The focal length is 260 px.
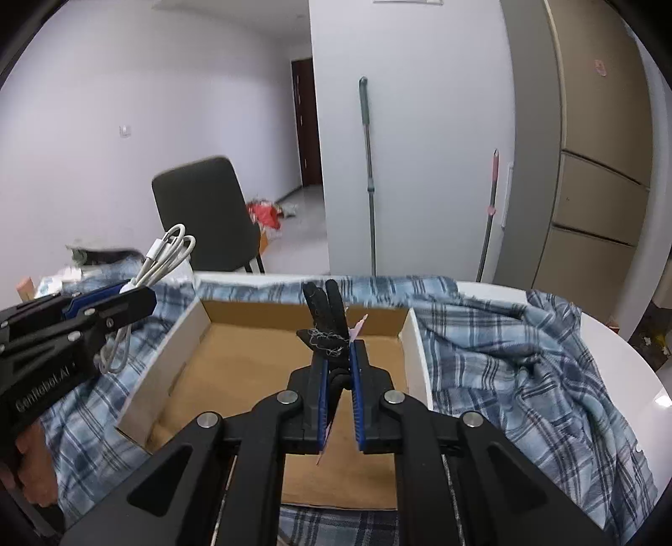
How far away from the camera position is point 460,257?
4.105 ft

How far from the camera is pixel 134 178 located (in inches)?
49.93

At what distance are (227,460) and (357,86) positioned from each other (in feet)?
4.28

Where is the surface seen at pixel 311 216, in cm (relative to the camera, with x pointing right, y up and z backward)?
(-26.6, 75.0, -292.7)

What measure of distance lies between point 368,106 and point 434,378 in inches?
46.41

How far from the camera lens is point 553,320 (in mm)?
203

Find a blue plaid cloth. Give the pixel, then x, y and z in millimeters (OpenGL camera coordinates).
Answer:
[504,357], at (172, -78, -213)

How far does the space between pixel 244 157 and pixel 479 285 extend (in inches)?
111.23

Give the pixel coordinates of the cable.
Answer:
(168, 256)

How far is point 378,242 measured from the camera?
133.6cm

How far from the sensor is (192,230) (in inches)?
36.02

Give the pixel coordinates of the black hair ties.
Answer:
(326,319)

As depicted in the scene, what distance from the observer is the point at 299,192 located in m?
3.84

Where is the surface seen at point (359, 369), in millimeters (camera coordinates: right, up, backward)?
(10, -35, -96)

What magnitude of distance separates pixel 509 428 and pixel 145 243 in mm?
2036

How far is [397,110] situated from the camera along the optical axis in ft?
3.16

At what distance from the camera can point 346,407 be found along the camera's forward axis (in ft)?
0.67

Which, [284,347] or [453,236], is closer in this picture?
[284,347]

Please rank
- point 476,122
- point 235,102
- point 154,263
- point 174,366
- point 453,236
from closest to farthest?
point 154,263
point 174,366
point 476,122
point 453,236
point 235,102
